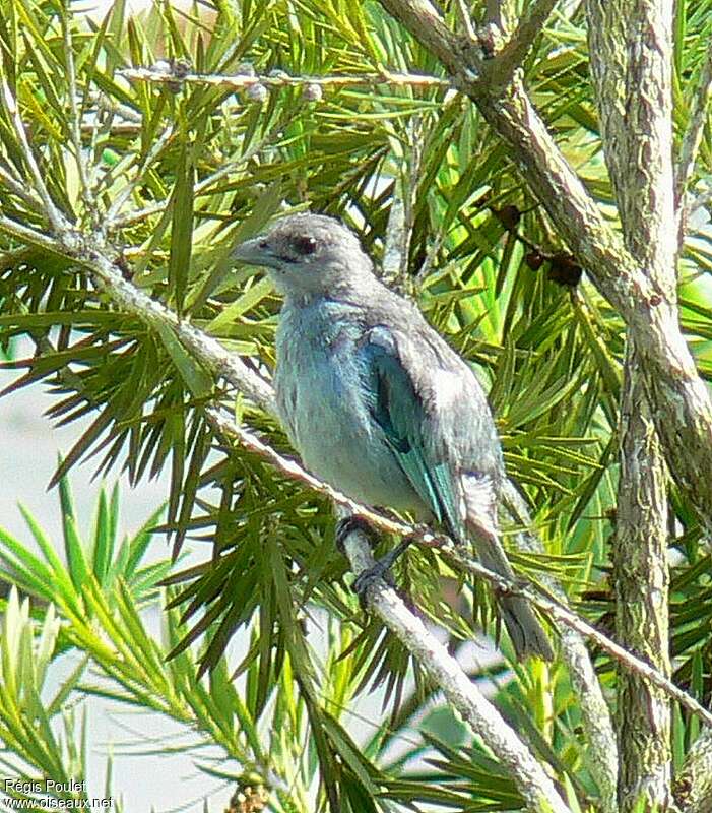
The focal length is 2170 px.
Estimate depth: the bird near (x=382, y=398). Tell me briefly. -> Along the camera's viewing axis, the bird near (x=382, y=398) is 66.1 cm out.
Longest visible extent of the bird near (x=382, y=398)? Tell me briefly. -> A ruler laid along the bird near (x=382, y=398) would read about 15.5 cm.
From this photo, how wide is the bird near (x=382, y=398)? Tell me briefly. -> The width of the bird near (x=382, y=398) is 5.6 cm.
